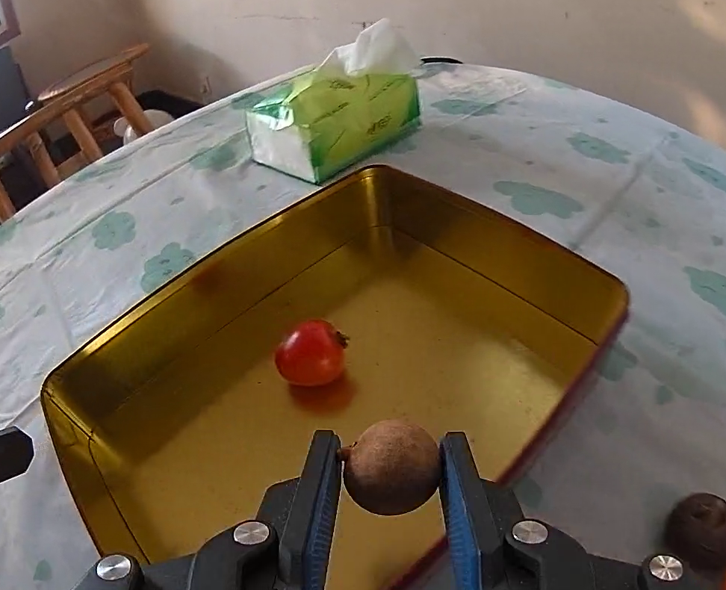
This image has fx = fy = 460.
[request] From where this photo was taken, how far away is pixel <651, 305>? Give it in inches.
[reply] 9.4 inches.
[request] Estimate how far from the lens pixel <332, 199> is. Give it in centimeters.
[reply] 27.1 centimeters.
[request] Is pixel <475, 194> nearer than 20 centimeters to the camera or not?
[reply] No.
